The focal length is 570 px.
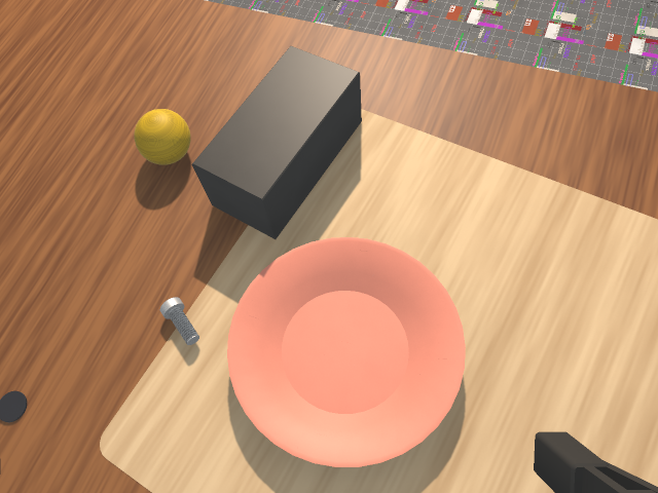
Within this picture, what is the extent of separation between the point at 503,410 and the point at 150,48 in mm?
417

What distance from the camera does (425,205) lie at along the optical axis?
1.344 ft

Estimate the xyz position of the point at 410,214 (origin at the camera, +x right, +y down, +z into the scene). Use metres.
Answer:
(0.058, -0.023, 0.408)

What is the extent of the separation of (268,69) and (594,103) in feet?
0.84

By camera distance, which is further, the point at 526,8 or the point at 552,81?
the point at 526,8

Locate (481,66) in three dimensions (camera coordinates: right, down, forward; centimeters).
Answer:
(12.2, -14.5, 46.5)

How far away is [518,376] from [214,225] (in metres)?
0.23

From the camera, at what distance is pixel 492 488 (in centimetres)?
32.4

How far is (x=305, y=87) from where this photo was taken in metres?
0.40

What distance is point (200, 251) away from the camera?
16.02 inches

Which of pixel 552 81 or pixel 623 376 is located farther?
pixel 552 81

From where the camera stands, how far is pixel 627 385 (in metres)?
0.34

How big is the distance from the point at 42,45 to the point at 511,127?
1.409 feet

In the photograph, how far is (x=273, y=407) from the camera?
339mm

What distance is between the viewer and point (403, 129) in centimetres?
44.2

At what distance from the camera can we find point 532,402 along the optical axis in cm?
34.4

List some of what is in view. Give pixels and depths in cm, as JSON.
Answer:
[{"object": "coin", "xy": [11, 407], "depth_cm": 36.2}, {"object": "ball", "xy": [161, 137], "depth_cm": 41.0}, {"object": "plate", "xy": [345, 352], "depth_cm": 36.1}, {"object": "bolt", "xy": [179, 319], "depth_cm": 37.0}, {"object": "box", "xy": [281, 141], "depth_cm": 37.7}]
